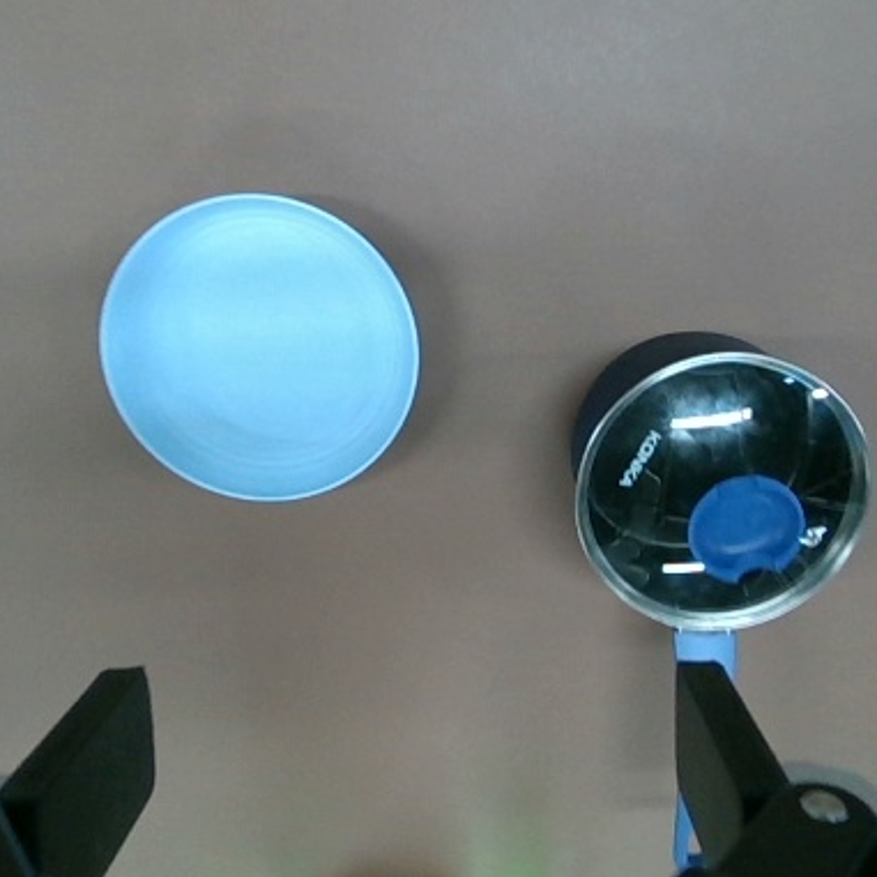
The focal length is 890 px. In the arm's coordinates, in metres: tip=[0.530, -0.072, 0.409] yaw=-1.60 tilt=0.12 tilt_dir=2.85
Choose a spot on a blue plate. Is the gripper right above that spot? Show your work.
Blue plate: at (261, 353)
Going straight down, the gripper lands at: (469, 299)
Offset right in the image ≈ -0.137 m
Offset up in the image ≈ -0.035 m
Image right, in the arm's axes = (cos(yaw), sin(yaw)) = (cos(-1.60), sin(-1.60)) = (-0.029, -1.000)
Image up, in the arm's axes = (-sin(yaw), cos(yaw)) = (1.000, -0.029)
Move = offset right × image right + offset up × image up = -0.137 × (-0.029, -1.000) + (-0.035) × (1.000, -0.029) = (-0.031, 0.138) m
Goal = tip + move = (0.530, -0.072) + (-0.031, 0.138) = (0.499, 0.066) m
Length of the move = √((-0.031)² + 0.138²) = 0.141 m
Lined up (within 0.02 m)? 0.141 ≥ 0.02, so no
